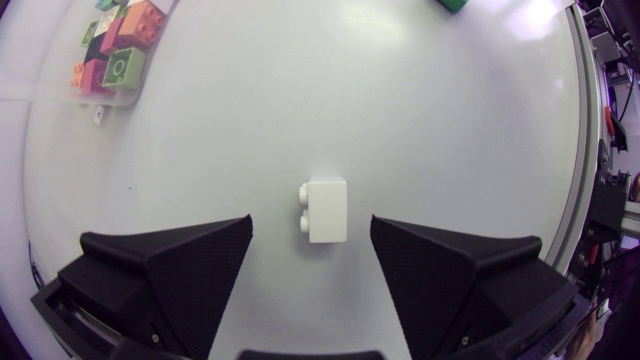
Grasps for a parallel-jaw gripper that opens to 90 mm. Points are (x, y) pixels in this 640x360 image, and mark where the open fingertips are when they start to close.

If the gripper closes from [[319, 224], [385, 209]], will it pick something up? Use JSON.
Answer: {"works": false, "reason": "finger_hits_object"}

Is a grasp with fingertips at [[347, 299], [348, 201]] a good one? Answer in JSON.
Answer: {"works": false, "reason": "finger_hits_object"}

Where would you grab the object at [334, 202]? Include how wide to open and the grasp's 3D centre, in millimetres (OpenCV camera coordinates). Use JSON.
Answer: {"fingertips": [[285, 203], [359, 203]], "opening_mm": 44, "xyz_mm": [7, 24, 133]}

